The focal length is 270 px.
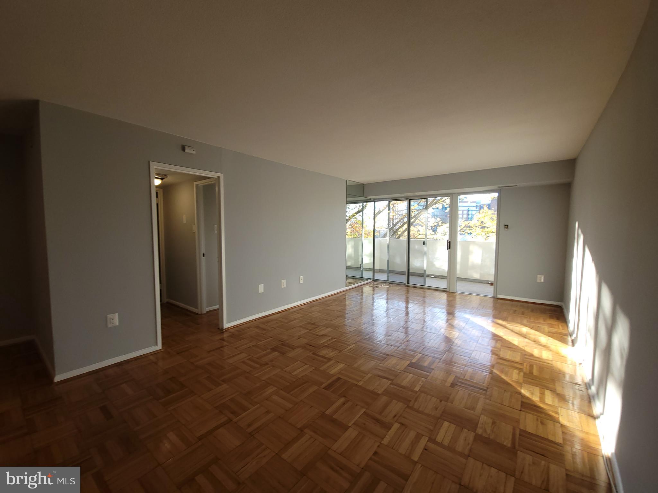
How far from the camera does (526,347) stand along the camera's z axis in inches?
116

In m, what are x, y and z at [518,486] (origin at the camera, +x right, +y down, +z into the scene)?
(0.95, 1.20, 1.35)

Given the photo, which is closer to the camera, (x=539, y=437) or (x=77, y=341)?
(x=539, y=437)

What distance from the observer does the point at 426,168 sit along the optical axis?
4578 millimetres

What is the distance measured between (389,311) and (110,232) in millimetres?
3653

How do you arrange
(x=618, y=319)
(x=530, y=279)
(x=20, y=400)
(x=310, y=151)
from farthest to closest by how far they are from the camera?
(x=530, y=279)
(x=310, y=151)
(x=20, y=400)
(x=618, y=319)

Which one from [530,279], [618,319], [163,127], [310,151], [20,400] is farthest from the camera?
[530,279]

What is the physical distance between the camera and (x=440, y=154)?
368cm

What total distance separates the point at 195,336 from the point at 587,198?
4.57 meters

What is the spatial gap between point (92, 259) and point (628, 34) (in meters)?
3.97

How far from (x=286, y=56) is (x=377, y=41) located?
525mm

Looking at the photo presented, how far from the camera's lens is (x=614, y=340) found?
1.62 meters

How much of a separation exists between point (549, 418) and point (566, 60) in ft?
7.54

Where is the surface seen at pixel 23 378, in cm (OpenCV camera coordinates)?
(-261, 113, 231)

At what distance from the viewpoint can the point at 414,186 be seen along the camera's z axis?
5.52 m

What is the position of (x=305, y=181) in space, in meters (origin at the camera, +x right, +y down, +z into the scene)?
(-0.40, -1.11, 4.59)

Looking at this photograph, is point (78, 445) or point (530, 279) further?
point (530, 279)

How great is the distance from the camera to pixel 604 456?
5.01 feet

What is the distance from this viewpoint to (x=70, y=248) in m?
2.29

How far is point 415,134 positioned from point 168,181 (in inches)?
148

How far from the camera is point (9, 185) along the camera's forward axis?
2.94 metres

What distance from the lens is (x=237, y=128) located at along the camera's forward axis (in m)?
2.71

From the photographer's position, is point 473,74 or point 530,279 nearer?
point 473,74
